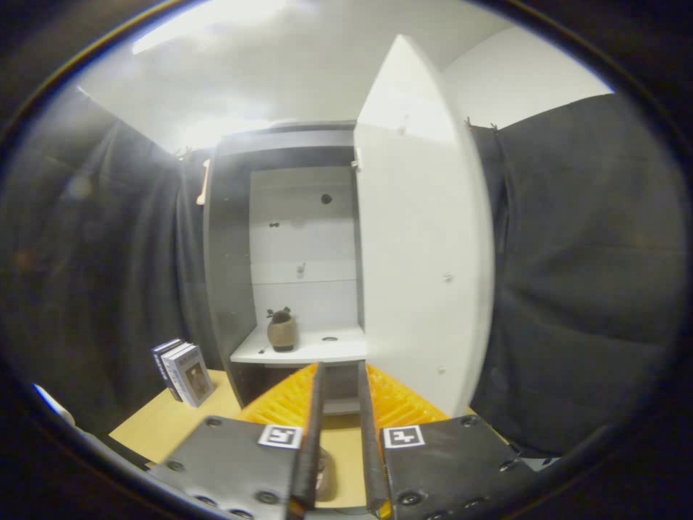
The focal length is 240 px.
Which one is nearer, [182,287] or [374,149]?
[374,149]

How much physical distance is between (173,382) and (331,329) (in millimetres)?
612

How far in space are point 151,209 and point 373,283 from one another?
1114 mm

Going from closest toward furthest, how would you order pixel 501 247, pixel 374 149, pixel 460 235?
pixel 460 235 < pixel 374 149 < pixel 501 247

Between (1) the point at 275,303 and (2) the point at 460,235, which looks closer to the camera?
(2) the point at 460,235

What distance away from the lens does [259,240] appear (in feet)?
2.46

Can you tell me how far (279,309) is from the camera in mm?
754

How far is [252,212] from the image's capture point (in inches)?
29.52

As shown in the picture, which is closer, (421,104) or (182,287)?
(421,104)

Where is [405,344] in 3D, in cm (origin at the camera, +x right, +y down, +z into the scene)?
(7.2, 11.8, 26.5)

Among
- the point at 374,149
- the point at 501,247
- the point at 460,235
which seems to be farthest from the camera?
the point at 501,247

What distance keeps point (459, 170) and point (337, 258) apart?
0.65 metres

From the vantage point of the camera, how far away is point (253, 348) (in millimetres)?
531

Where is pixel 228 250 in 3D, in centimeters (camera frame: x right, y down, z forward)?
(-30.4, -2.9, 55.7)

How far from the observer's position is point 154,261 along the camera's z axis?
2.805 ft

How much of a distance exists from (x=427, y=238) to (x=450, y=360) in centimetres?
12.2

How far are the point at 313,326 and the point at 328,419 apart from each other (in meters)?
0.37

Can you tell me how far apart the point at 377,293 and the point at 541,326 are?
85.8 centimetres

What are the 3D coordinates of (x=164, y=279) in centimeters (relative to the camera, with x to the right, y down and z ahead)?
(-87.4, 9.7, 88.5)

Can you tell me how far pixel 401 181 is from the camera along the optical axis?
249 millimetres

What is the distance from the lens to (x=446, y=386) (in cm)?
16.0

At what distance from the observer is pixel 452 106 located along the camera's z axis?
5.16 inches

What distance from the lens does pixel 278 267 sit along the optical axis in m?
0.76
